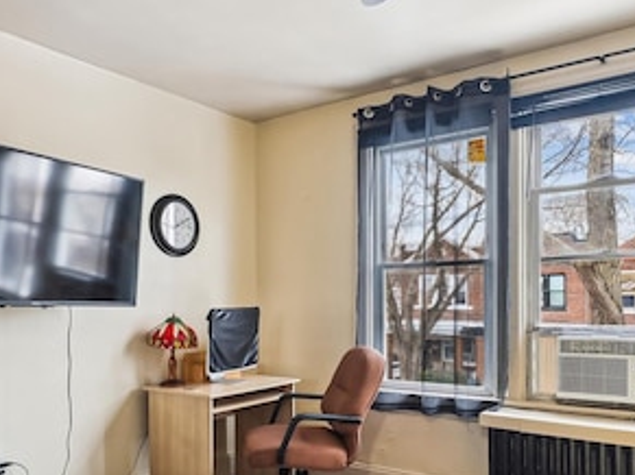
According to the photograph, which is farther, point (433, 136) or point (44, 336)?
point (433, 136)

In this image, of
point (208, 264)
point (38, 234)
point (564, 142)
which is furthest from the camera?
point (208, 264)

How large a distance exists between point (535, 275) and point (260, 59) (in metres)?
1.92

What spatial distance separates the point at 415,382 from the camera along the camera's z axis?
3509mm

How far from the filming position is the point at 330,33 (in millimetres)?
2996

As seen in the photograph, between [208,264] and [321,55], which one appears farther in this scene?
[208,264]

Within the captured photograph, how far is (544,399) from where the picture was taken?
10.0 feet

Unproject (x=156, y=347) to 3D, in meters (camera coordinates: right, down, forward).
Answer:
(-1.00, 0.69, 3.51)

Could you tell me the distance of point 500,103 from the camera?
3.31 m

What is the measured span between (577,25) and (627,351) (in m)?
1.62

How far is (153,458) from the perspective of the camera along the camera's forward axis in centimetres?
331

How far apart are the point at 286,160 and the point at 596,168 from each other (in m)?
2.03

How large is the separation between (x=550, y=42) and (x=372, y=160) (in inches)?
47.3

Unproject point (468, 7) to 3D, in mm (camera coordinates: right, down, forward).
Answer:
(688, -1037, 2760)

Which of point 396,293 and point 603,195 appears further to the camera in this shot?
point 396,293

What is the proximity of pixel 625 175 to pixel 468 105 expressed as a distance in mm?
922

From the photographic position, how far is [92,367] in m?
3.17

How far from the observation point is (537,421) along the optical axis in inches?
109

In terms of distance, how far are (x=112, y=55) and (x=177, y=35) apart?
47cm

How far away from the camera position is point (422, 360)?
3.48 m

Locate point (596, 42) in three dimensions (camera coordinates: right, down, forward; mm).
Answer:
(1436, -987, 3089)

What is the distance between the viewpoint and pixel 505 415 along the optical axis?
2908 mm

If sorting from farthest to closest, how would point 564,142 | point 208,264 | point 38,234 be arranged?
point 208,264
point 564,142
point 38,234
